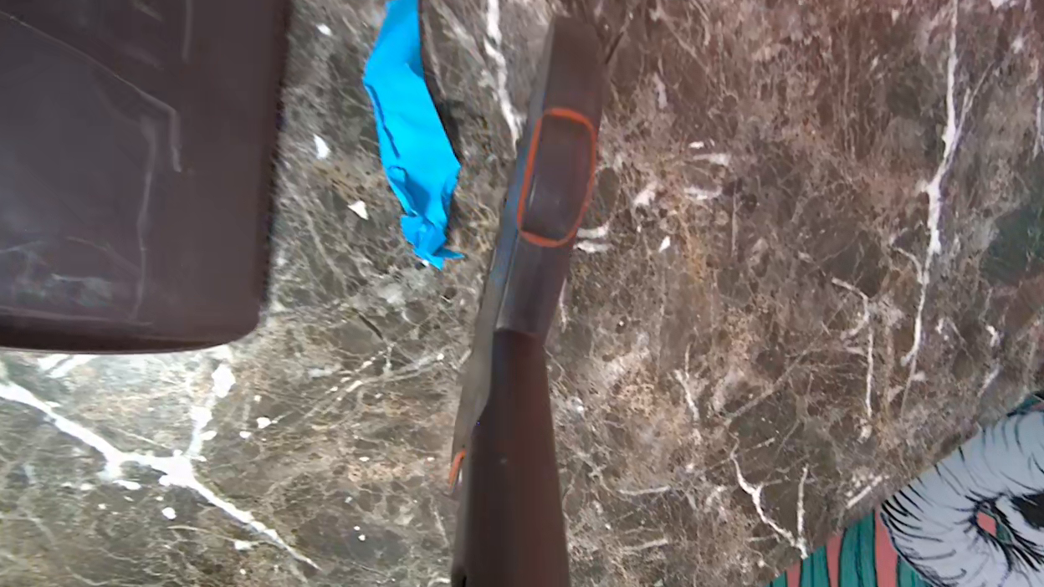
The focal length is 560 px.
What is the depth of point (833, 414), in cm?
43.1
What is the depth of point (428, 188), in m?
0.254
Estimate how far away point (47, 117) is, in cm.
20.1
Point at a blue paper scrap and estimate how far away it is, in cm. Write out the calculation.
Location: (417, 152)
Endpoints: (378, 140), (441, 125)
Size in pixels = √((441 - 378)² + (140 - 125)²) = 65 px
Physical size ≈ 2.8 cm
Distance = focal length · physical size / size in pixels = 560 · 2.8 / 65 = 24.1 cm
